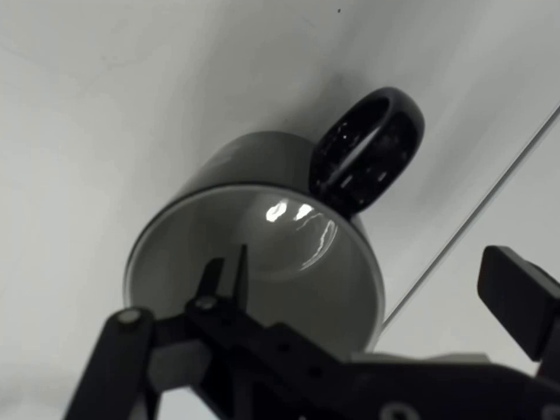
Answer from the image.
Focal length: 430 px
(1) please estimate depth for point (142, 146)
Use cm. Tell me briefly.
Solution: About 22.1cm from the camera.
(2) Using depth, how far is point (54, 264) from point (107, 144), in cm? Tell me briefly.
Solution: Roughly 8.0cm in a straight line.
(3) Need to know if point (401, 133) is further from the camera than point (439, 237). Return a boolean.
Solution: false
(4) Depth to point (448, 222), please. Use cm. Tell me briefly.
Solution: 22.4cm.
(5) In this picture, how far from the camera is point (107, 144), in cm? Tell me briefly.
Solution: Close to 22.1cm.
